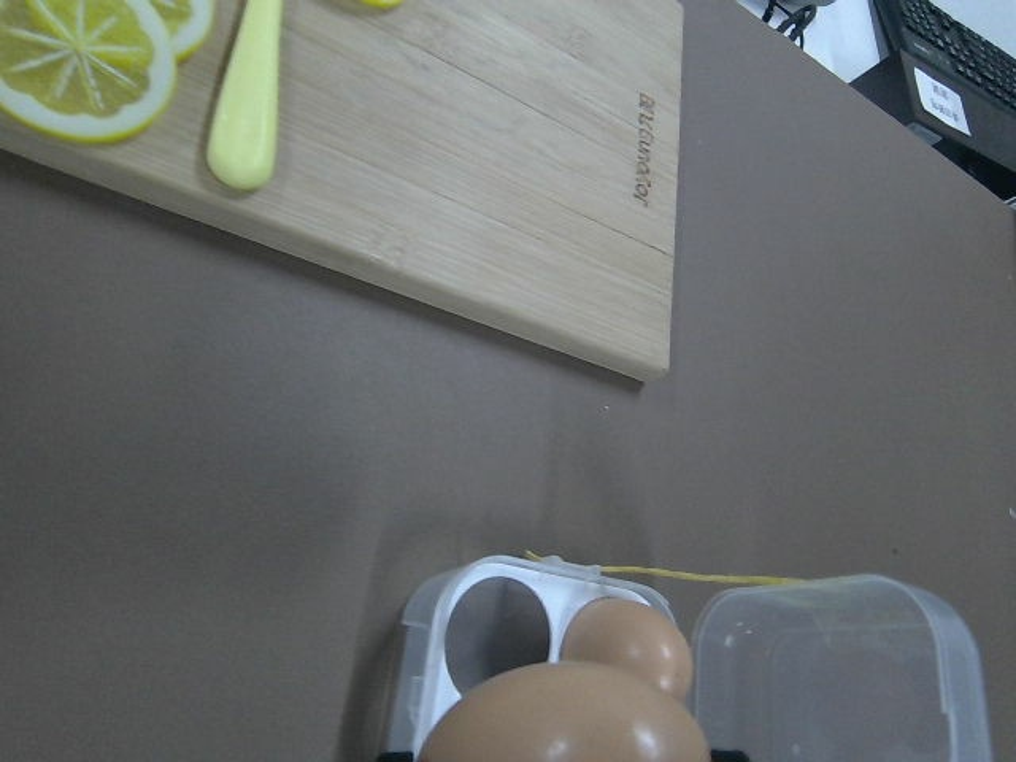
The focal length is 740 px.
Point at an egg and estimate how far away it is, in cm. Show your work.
Position in the image: (565, 710)
Edge pixels: (448, 711), (686, 711)
Span in pixels = 686 − 448 = 238 px
Real span ≈ 5.0 cm
Depth = focal length × real span ÷ span in pixels = 740 × 5.0 ÷ 238 = 15.5 cm
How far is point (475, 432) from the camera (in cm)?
30.0
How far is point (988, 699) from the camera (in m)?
0.426
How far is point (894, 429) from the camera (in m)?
0.453
